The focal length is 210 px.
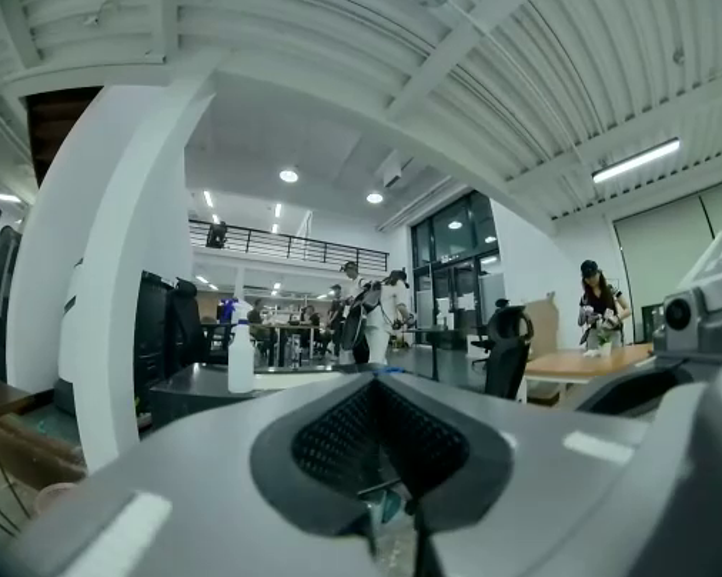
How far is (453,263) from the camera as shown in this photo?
18.312 ft

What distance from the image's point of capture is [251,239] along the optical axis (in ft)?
19.982

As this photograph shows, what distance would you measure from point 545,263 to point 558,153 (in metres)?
2.371

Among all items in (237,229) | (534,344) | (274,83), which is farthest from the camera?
(237,229)

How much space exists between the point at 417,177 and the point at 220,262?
19.752 ft

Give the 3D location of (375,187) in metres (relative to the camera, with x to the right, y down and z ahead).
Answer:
(0.448, -3.205, 6.393)

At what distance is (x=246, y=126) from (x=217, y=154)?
1513 mm

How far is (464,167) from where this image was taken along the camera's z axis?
1.782 metres

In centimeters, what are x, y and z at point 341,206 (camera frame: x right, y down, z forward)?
(-66.4, -271.4, 682.0)

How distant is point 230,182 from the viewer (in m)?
5.720

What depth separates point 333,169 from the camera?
568.8 centimetres

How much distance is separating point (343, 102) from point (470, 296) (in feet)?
16.472

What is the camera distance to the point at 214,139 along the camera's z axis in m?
4.348

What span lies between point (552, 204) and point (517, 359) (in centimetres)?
330.6

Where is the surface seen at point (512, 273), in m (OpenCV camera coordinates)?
(3.094, -0.268, 3.783)

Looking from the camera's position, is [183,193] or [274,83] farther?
[183,193]

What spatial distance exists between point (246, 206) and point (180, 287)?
640.4 centimetres

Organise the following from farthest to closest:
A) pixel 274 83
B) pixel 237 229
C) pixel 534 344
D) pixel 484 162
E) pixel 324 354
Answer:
pixel 237 229
pixel 324 354
pixel 534 344
pixel 484 162
pixel 274 83

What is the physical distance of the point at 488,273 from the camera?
15.172 ft

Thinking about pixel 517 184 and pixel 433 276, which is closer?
pixel 517 184

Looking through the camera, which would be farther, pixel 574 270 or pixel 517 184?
pixel 574 270

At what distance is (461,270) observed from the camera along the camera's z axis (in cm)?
535.7

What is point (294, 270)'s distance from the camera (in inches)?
234.52
